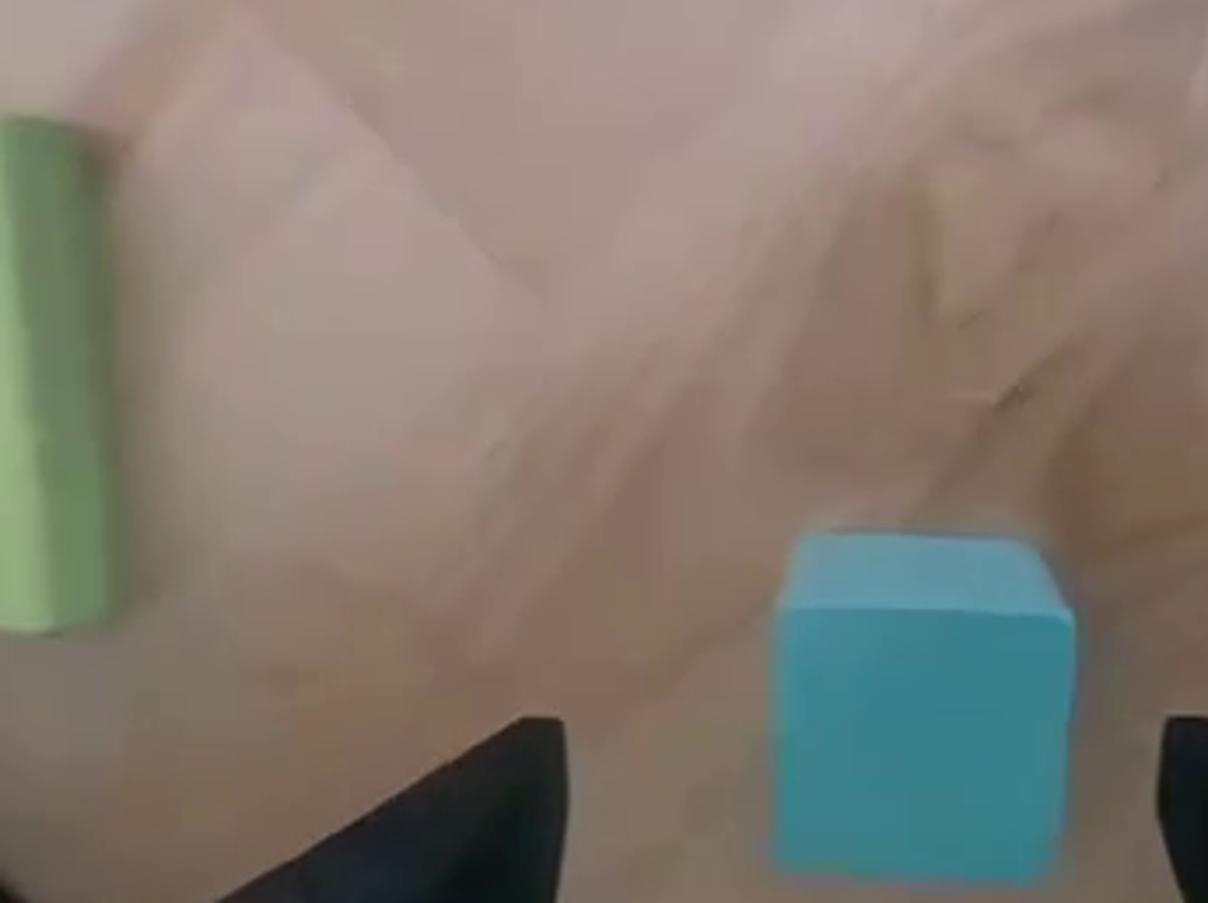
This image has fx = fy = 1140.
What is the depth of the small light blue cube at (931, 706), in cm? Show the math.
Real size ≈ 3.0 cm
Opposite edges: (770, 699), (1074, 714)
Size in pixels = √((1074 - 770)² + (714 - 699)²) = 304 px
Distance from the camera = focal length × real size / size in pixels = 1140 × 3.0 / 304 = 11.2 cm
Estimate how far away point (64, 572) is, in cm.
14.2
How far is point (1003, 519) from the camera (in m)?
0.140
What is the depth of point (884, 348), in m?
0.135
